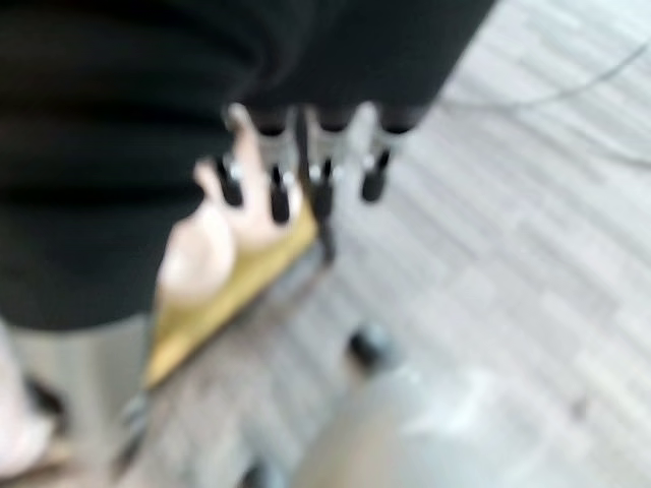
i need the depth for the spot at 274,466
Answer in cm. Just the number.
56.9
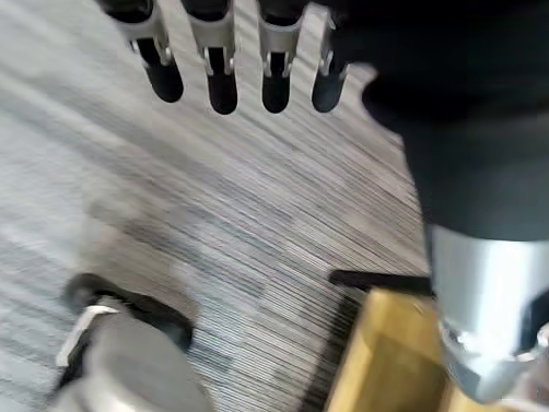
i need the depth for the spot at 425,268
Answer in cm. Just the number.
72.7
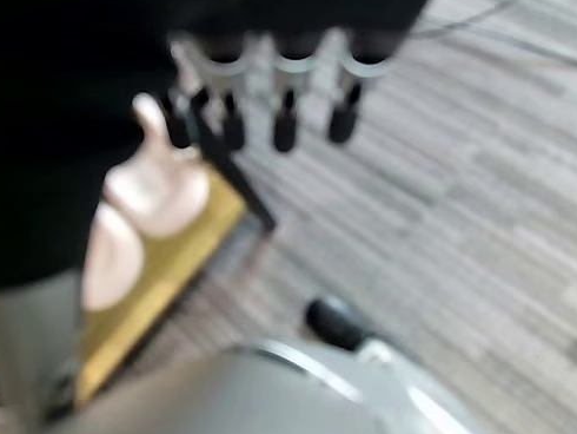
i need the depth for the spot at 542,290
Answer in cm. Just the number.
59.6
